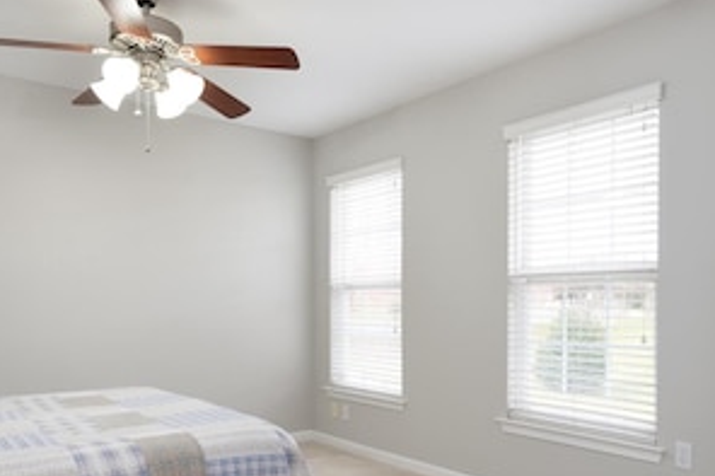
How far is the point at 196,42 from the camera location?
11.5ft

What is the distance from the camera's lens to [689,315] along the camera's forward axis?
2.80 metres

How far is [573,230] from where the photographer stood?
3.34m

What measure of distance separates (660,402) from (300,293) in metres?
2.97

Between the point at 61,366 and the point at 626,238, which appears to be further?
the point at 61,366

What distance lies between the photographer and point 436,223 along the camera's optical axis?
4.16 metres

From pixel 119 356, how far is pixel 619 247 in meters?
3.20

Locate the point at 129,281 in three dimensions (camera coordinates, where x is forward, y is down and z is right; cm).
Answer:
(431, 32, -154)

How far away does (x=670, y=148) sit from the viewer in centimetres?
294

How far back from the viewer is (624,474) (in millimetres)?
2977

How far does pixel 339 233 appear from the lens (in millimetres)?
5019

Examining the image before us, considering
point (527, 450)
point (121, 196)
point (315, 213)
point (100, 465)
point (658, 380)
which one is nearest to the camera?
point (100, 465)

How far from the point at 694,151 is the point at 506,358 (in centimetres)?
149

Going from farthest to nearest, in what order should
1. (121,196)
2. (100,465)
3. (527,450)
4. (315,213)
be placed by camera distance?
(315,213) > (121,196) > (527,450) > (100,465)

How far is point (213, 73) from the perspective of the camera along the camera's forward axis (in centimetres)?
394

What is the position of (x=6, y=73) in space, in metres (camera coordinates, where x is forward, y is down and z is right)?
(3.93, -0.95, -2.08)

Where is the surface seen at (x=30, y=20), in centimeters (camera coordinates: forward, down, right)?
(322, -103, -158)

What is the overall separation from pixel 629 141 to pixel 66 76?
3218 mm

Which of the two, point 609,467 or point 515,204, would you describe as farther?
point 515,204

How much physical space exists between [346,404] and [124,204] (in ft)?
7.12

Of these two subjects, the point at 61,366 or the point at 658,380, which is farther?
the point at 61,366

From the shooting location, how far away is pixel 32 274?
12.9 ft

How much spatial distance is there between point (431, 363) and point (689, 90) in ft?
7.15
